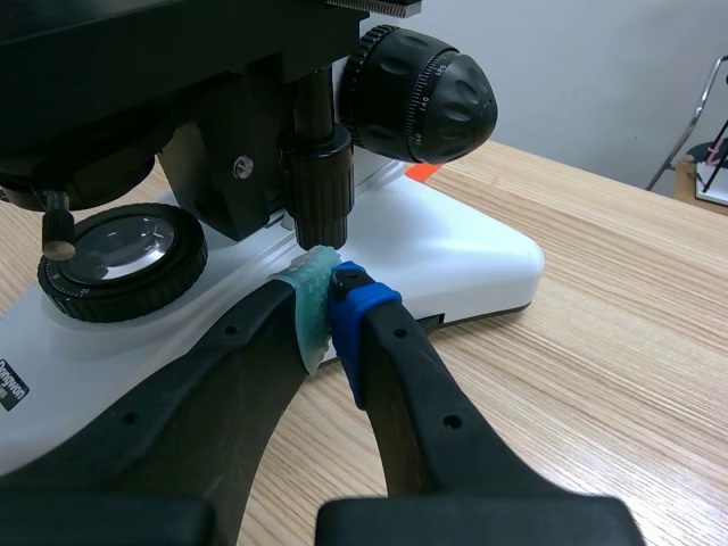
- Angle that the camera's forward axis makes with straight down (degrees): 45°
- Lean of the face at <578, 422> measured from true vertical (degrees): 90°
